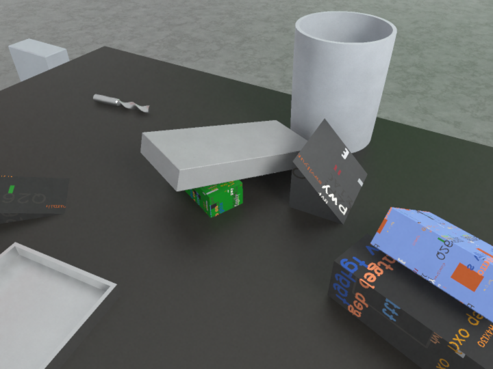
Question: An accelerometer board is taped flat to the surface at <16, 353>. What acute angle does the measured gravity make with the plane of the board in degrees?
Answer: 90 deg

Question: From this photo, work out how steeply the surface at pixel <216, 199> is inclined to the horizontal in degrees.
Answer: 89 deg

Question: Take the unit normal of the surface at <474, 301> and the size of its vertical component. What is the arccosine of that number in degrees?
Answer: 56 deg

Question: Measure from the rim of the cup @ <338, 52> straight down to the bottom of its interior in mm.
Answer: 118 mm

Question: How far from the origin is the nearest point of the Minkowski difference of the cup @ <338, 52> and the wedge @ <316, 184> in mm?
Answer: 13 mm

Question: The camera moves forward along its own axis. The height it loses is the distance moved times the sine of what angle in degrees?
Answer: 39 deg

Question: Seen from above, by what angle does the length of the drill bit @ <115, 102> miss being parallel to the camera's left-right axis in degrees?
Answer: 23 deg

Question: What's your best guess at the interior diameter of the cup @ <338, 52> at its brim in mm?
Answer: 91 mm

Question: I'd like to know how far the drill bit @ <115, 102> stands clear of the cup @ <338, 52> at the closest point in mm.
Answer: 178 mm

